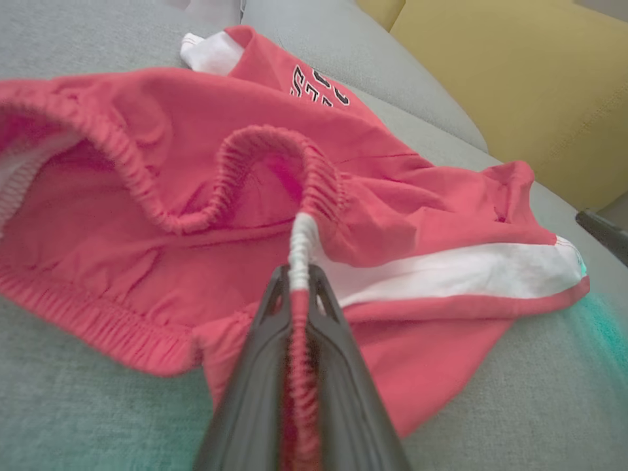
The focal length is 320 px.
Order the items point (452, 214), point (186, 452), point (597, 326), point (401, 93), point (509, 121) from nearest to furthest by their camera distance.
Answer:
point (186, 452)
point (452, 214)
point (597, 326)
point (401, 93)
point (509, 121)

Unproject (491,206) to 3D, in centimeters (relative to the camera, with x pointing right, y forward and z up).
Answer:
(13.3, 24.5, 2.2)

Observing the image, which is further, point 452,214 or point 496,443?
point 452,214

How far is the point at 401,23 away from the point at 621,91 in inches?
36.92

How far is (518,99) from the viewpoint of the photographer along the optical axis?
0.771 meters

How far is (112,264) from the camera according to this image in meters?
0.109

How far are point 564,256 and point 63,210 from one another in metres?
0.295

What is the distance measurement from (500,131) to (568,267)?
2.217ft

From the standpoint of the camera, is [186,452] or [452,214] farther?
[452,214]

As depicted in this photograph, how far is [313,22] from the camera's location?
2.277 feet

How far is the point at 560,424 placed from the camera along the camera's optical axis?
17.6cm

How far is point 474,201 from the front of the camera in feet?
0.759

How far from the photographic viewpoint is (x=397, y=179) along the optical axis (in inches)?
8.64

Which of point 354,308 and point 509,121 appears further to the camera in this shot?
point 509,121

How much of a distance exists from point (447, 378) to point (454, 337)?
0.081 ft

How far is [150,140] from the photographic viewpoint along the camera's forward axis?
4.59 inches

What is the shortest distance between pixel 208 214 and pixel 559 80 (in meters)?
0.869

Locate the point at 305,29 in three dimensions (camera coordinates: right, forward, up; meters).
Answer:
(-0.016, 0.640, 0.406)

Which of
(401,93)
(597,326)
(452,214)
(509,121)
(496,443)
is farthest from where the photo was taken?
(509,121)

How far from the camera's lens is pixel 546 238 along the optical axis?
22.9 centimetres

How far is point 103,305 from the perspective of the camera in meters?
0.100

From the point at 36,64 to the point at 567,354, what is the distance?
0.358 metres

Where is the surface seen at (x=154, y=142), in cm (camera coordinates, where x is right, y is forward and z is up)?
(-6.0, 11.9, 3.5)
